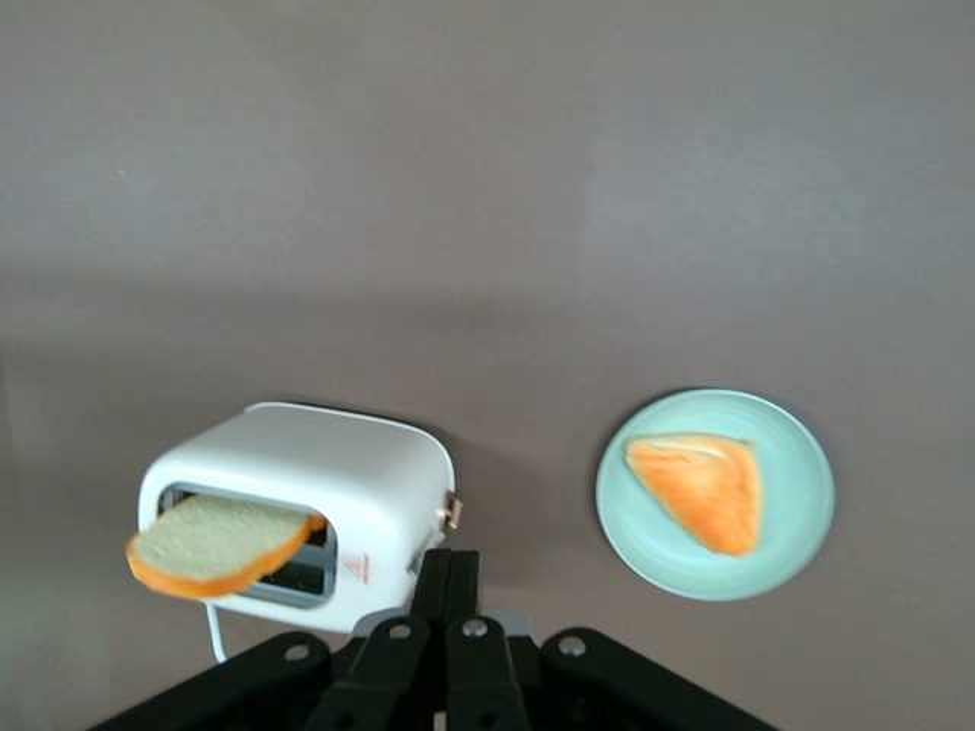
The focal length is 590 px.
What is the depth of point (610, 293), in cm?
52.0
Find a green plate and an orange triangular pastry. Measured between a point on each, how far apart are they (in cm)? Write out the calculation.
Green plate: at (792, 533), depth: about 52.3 cm
Orange triangular pastry: at (704, 492), depth: about 49.8 cm
Difference in the image plane: about 9.9 cm
Depth difference = 52.3 - 49.8 = 2.5 cm
Distance = sqrt(difference in the image plane^2 + depth difference^2) = sqrt(9.9^2 + 2.5^2) = 10.2 cm
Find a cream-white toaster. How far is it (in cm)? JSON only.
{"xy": [351, 474], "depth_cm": 44.7}
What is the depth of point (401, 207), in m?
0.537
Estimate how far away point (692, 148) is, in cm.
48.7
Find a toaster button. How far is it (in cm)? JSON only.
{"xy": [451, 512], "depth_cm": 54.5}
